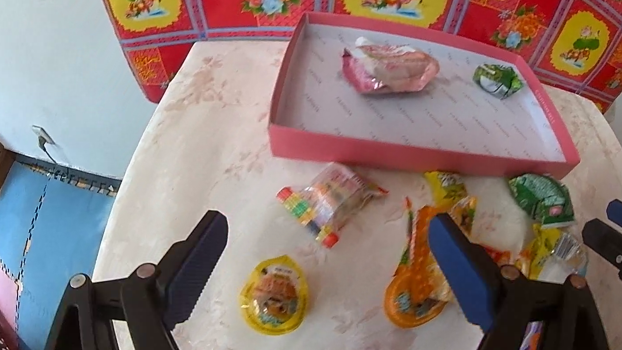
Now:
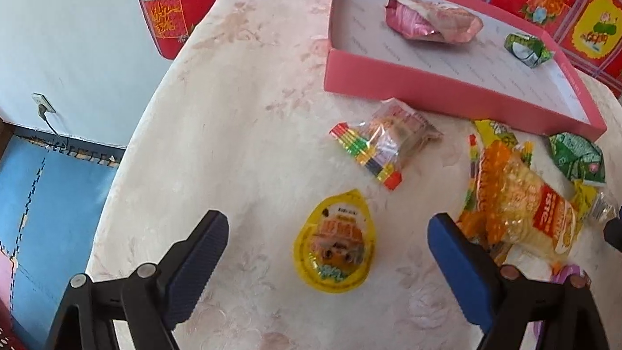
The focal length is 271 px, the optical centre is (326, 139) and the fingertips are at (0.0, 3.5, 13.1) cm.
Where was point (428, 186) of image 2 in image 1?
[367, 243]
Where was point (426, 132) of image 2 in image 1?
[366, 193]
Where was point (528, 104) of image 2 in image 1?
[480, 155]
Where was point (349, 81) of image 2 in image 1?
[293, 149]
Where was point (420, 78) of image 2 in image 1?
[356, 146]
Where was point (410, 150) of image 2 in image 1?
[350, 210]
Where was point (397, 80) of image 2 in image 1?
[334, 148]
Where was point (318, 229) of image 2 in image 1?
[258, 285]
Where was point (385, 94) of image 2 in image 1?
[328, 158]
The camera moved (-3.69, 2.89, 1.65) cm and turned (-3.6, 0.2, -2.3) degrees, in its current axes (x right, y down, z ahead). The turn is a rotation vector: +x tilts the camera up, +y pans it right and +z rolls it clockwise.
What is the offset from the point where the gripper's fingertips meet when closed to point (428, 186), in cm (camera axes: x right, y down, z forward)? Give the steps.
Match in image 1: (367, 243)
Lens distortion: small
With the camera's turn undone = (367, 243) rotated by (3.6, -0.2, 2.3) degrees = (361, 225)
Parallax in x = 361 − 428 = -67 px
Pixels from centre = 361 − 326 = 35 px
Depth = (focal length × move right − pixels from centre × move ahead) ÷ parallax = (271 × (-3.69) − 35 × 1.65) ÷ (-67) = (-999.99 − 57.75) ÷ (-67) = -1057.74 ÷ (-67) = 15.8 cm
Right of the camera ≈ 6.3 cm
Down from the camera ≈ 3.0 cm
Offset = (right, down, depth) − fingertips = (6.3, 3.0, 15.8) − (0.0, 3.5, 13.1) = (6.3, -0.5, 2.7) cm
Between the fingers? no
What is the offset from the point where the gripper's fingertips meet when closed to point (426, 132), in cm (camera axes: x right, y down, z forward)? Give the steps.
Match in image 1: (366, 193)
Lens distortion: small
With the camera's turn undone = (366, 193) rotated by (3.6, -0.2, 2.3) degrees = (363, 177)
Parallax in x = 363 − 426 = -63 px
Pixels from centre = 363 − 326 = 37 px
Depth = (focal length × move right − pixels from centre × move ahead) ÷ parallax = (271 × (-3.69) − 37 × 1.65) ÷ (-63) = (-999.99 − 61.05) ÷ (-63) = -1061.04 ÷ (-63) = 16.8 cm
Right of the camera ≈ 6.5 cm
Down from the camera ≈ -0.4 cm
Offset = (right, down, depth) − fingertips = (6.5, -0.4, 16.8) − (0.0, 3.5, 13.1) = (6.5, -3.9, 3.7) cm
Between the fingers? no
